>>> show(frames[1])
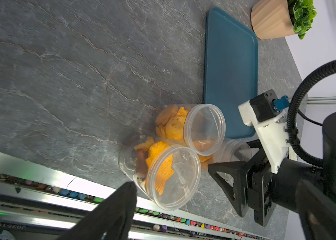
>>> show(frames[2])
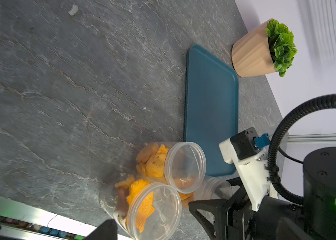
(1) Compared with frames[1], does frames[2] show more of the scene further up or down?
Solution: up
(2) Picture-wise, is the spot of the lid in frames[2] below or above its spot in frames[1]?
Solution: below
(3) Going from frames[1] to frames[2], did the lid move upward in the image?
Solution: no
